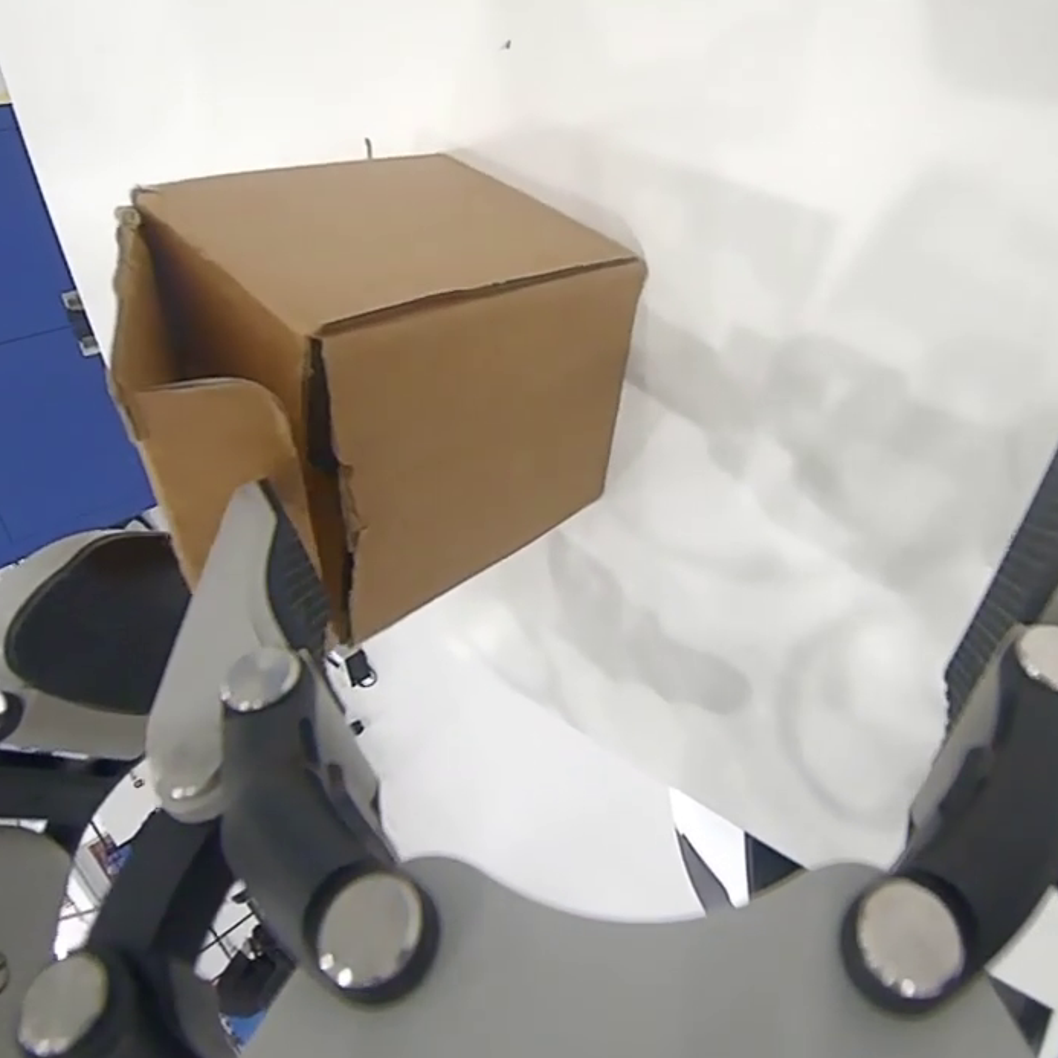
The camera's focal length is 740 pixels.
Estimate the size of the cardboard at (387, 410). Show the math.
Actual size ≈ 10.3 cm
Edge pixels: (360, 162), (410, 610)
Apparent size = sqrt((410 - 360)^2 + (610 - 162)^2) = 451 px
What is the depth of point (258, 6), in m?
0.242
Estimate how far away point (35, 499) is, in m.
1.024
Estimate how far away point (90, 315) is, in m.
0.534
